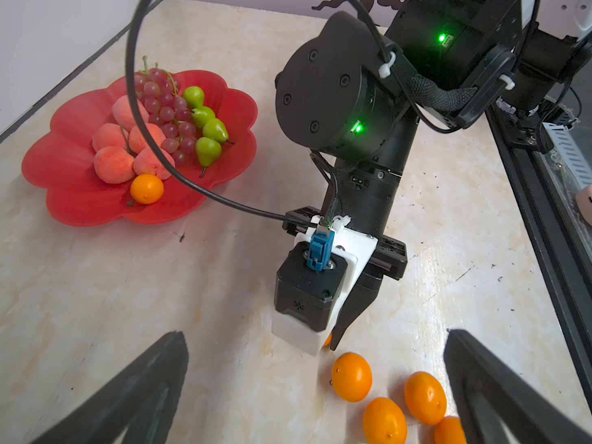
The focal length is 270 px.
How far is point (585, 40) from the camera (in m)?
0.361
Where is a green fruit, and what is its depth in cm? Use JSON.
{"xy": [193, 95], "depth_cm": 38.4}
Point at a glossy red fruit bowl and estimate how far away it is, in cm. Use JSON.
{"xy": [85, 201], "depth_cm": 29.5}
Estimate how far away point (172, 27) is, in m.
0.579
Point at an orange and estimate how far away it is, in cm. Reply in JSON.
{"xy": [384, 416], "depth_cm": 20.6}
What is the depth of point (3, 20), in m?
0.401
